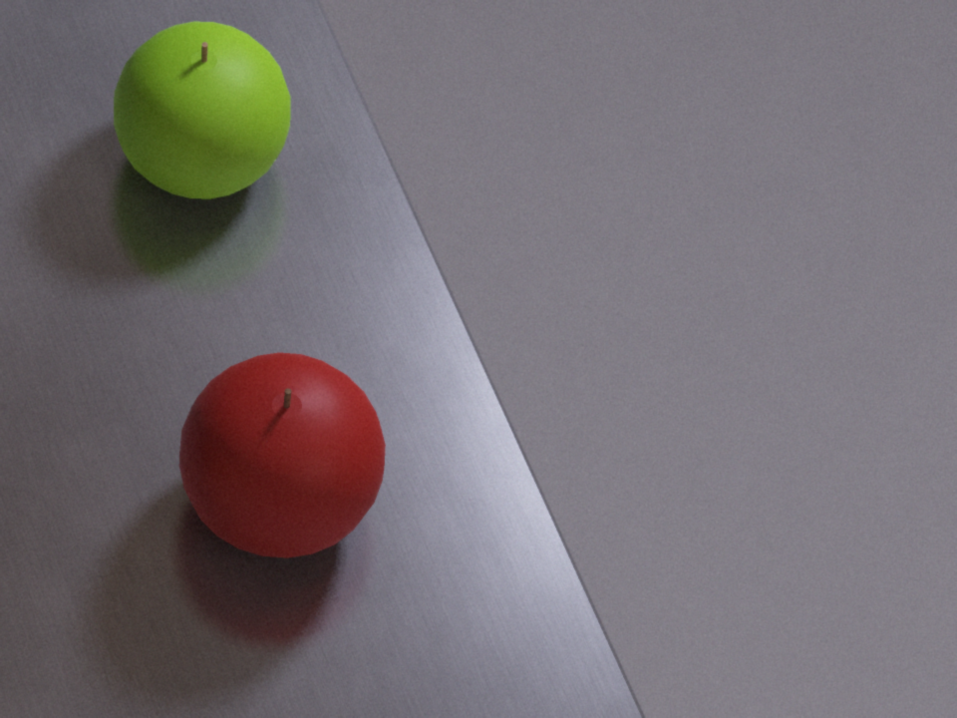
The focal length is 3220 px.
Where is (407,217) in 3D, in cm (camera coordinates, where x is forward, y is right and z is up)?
(134.5, -3.0, 5.9)

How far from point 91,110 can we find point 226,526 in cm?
23.3

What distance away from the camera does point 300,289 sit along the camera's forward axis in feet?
4.332

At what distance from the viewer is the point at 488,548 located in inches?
49.74

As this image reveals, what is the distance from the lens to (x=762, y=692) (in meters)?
2.148

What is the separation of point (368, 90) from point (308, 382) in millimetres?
1193

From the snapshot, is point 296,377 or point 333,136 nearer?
point 296,377

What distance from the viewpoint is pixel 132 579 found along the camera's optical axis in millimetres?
1241

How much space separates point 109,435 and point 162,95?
0.138 m

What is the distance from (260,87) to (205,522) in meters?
0.187

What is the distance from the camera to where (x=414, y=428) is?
1.290m

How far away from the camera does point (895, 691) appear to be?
2158mm

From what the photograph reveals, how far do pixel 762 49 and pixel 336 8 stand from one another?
0.325 meters

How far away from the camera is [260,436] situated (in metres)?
1.198

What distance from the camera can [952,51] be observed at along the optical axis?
2.461 metres

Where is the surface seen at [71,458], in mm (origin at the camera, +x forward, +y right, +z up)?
(1267, -160, -39)

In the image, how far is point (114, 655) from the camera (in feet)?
4.011

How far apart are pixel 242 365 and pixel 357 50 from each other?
47.44 inches

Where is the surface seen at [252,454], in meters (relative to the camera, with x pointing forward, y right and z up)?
(1.198, -0.084, -0.035)

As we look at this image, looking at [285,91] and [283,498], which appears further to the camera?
[285,91]

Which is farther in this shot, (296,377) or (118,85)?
(118,85)
